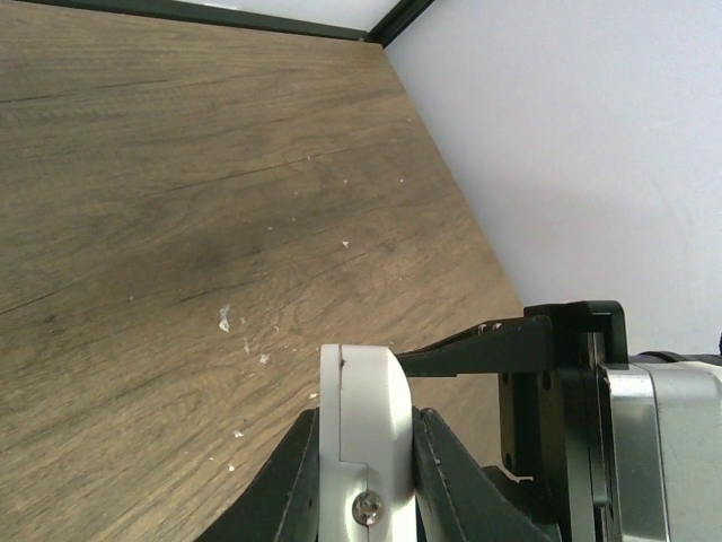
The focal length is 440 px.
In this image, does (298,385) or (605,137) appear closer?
(298,385)

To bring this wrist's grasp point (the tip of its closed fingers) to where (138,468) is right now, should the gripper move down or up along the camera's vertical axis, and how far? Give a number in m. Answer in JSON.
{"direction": "down", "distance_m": 0.087}

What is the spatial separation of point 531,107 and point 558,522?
65.2 centimetres

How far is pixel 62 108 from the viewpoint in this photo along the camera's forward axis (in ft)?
1.065

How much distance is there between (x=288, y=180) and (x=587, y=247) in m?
0.497

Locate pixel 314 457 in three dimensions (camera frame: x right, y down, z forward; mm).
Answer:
(-9, 33, 80)

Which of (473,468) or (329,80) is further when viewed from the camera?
(329,80)

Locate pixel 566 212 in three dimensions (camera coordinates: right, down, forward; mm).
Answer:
(319, -98, 698)

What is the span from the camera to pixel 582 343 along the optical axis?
16.8cm

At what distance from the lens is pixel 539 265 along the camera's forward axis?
0.748 metres

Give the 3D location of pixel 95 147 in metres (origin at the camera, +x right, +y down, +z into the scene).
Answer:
(-0.205, -0.096, 0.331)

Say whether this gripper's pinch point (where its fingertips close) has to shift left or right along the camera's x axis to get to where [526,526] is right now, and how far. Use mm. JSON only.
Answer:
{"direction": "right", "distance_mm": 19}

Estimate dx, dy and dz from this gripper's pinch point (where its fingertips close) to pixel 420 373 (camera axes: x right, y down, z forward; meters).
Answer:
(0.021, 0.004, 0.079)

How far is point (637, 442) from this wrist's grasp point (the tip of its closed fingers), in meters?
0.061

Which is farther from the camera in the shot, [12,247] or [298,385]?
[298,385]

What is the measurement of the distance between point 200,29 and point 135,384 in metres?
0.363

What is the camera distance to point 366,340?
454mm

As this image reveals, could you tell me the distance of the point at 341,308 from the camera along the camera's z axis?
0.447m

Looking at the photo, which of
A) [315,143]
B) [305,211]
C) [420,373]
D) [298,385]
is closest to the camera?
[420,373]

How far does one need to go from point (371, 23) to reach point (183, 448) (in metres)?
0.705

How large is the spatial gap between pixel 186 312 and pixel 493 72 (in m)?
0.601

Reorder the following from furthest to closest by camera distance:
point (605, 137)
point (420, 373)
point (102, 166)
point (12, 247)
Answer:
point (605, 137)
point (102, 166)
point (12, 247)
point (420, 373)

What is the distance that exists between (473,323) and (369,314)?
0.655 feet

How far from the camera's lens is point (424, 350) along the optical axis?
0.186m

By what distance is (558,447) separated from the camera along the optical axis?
6.26 inches

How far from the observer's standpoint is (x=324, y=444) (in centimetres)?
8.3

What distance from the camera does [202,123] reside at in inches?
16.14
